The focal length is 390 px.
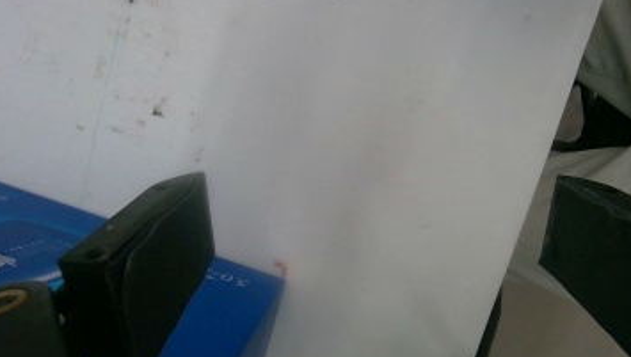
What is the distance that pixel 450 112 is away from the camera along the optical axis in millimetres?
245

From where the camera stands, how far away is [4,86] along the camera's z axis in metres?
0.28

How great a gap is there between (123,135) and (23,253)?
0.324ft

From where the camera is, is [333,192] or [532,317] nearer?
[333,192]

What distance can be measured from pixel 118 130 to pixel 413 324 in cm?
24.4

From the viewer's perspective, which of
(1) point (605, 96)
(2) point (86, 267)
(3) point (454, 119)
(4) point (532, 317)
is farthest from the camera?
(4) point (532, 317)

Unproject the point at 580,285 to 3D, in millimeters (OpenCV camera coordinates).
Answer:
(58, 24, 81)

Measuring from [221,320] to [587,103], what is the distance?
19.67 inches

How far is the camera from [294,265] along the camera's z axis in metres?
0.27

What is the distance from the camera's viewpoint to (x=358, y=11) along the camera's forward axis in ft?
0.81

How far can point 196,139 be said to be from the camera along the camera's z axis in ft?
0.88

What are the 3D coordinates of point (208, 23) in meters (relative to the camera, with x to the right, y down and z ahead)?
(-0.071, -0.103, 0.261)

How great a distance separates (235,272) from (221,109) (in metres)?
0.11

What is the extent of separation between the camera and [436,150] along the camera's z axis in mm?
248

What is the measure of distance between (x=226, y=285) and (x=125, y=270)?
0.603ft

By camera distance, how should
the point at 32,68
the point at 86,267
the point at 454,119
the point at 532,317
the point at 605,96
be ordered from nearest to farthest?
the point at 86,267 < the point at 454,119 < the point at 32,68 < the point at 605,96 < the point at 532,317

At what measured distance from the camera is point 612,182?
1.178 feet

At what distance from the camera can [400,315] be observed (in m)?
0.26

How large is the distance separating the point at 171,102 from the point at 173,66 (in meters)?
0.02

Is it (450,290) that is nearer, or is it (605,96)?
(450,290)

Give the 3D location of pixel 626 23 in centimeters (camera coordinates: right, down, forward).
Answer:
(29.1, -14.5, 34.0)

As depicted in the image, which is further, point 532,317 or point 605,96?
point 532,317

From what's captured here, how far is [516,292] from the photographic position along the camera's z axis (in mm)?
892
